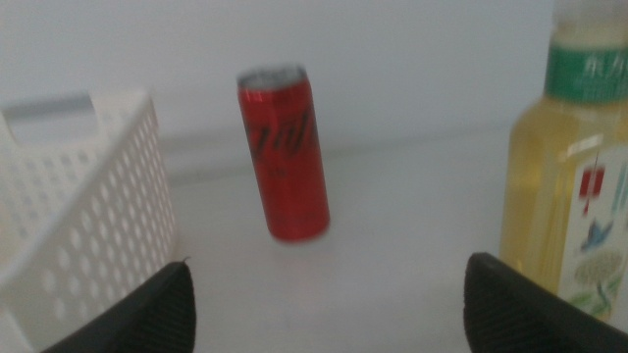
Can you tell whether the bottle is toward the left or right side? right
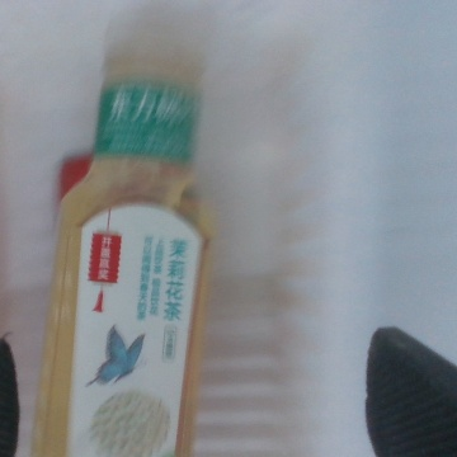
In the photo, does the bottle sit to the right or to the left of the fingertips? left
